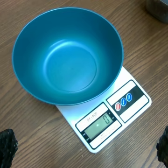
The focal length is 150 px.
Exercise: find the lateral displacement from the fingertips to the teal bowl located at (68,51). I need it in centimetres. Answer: 4.2 cm to the left.
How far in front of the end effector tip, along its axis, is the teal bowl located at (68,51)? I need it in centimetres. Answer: 22.7 cm.
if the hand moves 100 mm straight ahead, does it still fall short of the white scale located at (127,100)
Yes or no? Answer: Yes.
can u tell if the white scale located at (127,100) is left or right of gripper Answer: Right.
